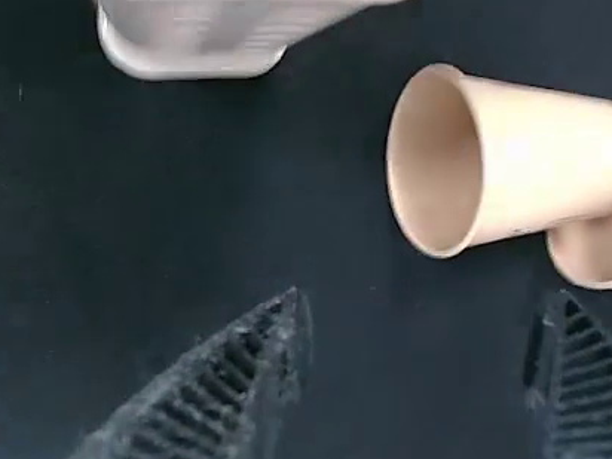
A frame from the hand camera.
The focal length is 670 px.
which is deeper the desk @ 110,216 or the basket @ 184,25
the desk
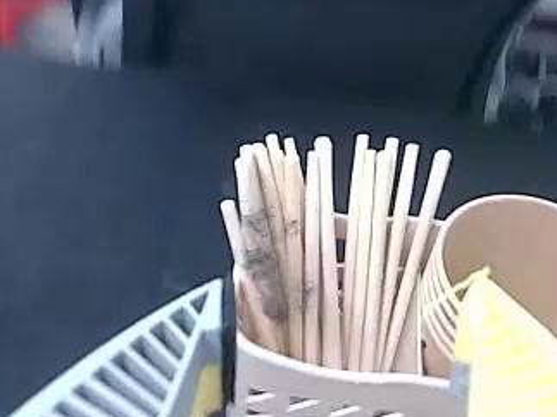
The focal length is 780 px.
which is deeper the surface at 425,174 or the surface at 478,402
the surface at 425,174
